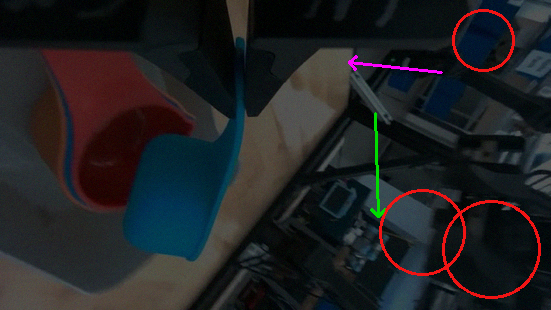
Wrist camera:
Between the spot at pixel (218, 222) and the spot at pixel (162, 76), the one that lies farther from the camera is the spot at pixel (218, 222).
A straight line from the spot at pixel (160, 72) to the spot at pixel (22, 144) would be 10 cm long.
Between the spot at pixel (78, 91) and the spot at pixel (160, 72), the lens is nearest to the spot at pixel (78, 91).
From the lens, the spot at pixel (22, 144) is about 17 cm away.
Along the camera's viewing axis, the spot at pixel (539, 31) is 250 cm out.
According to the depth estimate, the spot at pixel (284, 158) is 52 cm from the camera.
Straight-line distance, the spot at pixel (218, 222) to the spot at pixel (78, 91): 35 cm.
